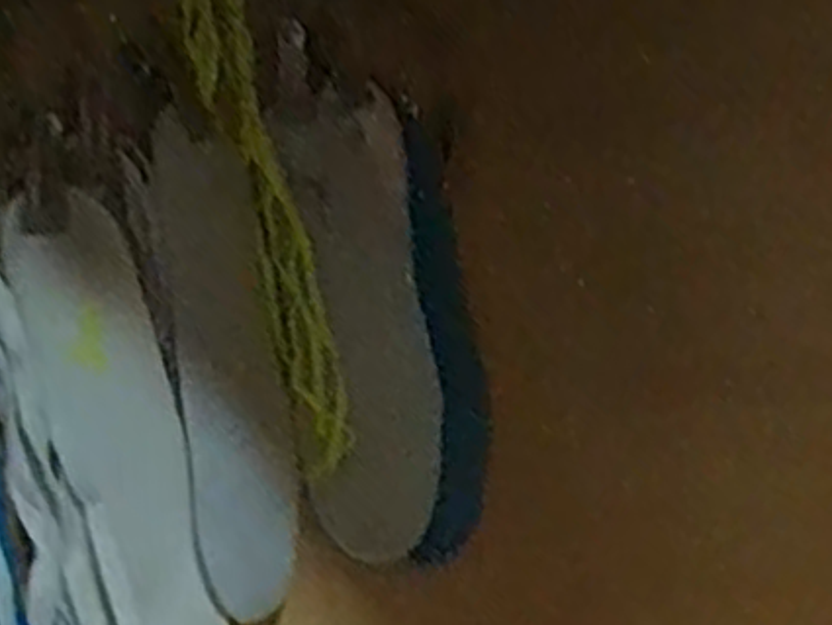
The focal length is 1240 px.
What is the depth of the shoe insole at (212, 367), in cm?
61.9
